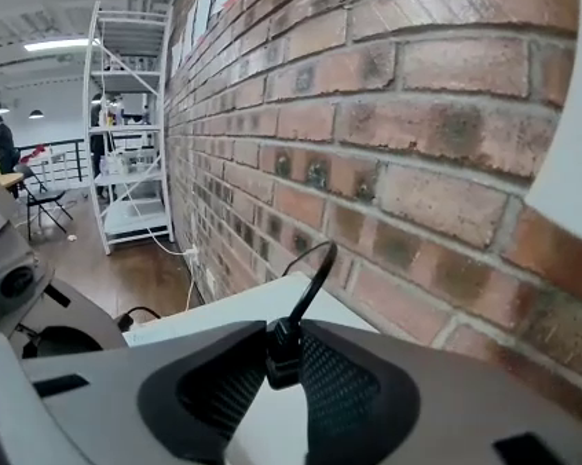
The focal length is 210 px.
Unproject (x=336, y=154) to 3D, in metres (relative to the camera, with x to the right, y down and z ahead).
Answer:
(0.054, -0.091, 0.229)

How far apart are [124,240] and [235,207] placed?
1528 millimetres

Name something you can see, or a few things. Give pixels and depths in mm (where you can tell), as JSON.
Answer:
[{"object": "brick wall", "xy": [427, 70], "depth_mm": 128}, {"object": "black plug", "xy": [281, 362]}]

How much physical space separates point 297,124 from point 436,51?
0.627ft

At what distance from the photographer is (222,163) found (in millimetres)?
511

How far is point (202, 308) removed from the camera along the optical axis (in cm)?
23.3

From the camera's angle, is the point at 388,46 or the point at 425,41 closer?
the point at 425,41

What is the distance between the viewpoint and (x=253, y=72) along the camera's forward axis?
0.323 meters

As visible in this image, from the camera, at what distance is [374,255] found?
0.219 meters

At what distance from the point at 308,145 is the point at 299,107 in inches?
2.29

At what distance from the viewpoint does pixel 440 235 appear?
0.159 m

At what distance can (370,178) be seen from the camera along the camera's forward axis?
0.666 ft

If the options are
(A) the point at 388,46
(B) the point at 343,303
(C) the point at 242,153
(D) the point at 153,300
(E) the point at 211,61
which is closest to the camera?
(A) the point at 388,46

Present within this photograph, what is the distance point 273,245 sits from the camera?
38.0 centimetres

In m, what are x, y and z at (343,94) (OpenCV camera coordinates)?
(0.060, -0.155, 0.201)

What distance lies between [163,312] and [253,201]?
1026 mm

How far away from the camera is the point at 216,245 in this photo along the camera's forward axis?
2.196 feet

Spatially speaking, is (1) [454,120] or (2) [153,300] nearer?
(1) [454,120]
